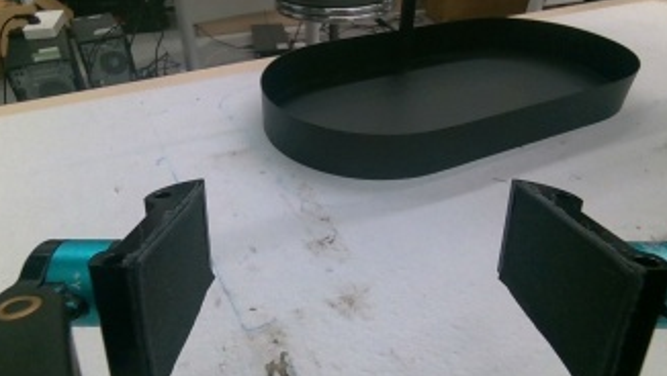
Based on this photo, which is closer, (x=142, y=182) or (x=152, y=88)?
(x=142, y=182)

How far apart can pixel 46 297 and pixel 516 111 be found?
0.265 metres

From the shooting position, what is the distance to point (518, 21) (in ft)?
1.375

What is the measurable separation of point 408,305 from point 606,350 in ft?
0.389

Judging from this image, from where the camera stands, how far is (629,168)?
0.277 metres

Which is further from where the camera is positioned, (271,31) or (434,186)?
(271,31)

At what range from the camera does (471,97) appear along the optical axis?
0.356 metres

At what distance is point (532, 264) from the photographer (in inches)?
3.82

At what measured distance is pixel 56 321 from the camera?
5.9 centimetres

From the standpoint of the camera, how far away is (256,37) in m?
2.293

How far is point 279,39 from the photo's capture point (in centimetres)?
227.9

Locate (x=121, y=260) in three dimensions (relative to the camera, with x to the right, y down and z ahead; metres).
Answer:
(-0.033, 0.011, 0.068)

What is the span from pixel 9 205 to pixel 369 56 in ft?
0.924

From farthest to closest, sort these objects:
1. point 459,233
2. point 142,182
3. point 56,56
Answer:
point 56,56
point 142,182
point 459,233

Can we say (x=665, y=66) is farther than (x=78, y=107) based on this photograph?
Yes

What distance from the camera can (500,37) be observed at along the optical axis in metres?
0.425

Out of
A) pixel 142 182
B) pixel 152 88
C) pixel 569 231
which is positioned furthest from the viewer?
pixel 152 88

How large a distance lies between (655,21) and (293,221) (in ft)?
1.740

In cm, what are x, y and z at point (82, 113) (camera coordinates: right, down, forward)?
(-18.8, -5.6, 32.7)

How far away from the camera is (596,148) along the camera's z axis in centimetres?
29.6

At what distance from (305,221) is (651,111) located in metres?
0.284

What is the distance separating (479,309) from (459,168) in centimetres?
10.8

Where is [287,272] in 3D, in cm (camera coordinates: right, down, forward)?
(-2.1, 3.9, 20.3)
